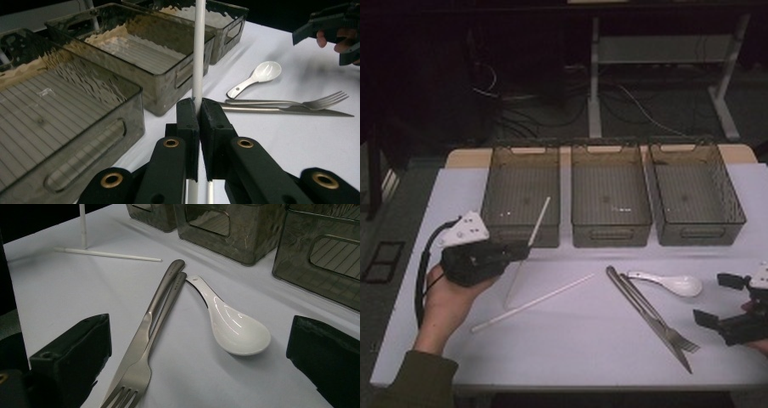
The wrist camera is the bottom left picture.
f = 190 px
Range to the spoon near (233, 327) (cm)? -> 17.0 cm
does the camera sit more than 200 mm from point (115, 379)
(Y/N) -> N
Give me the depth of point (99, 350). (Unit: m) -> 0.077 m
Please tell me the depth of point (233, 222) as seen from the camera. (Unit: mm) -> 214 mm
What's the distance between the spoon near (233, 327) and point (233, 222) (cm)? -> 12.6 cm
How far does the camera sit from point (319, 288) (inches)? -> 7.2 in
